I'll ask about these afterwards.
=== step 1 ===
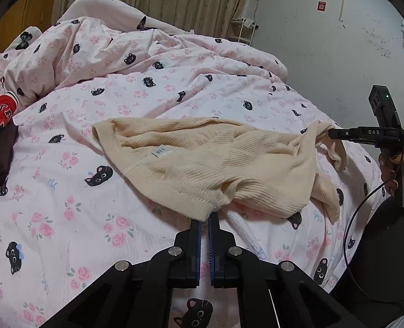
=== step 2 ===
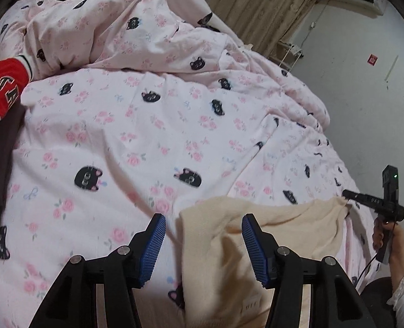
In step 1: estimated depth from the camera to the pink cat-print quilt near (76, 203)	118 mm
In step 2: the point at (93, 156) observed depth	146 mm
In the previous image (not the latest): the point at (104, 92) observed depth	296 mm
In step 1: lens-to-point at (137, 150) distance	180 mm
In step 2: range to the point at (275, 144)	315 mm
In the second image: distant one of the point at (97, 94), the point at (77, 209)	The point at (97, 94)
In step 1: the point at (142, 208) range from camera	135 mm
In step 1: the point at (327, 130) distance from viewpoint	248 mm
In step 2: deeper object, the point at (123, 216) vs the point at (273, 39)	The point at (273, 39)
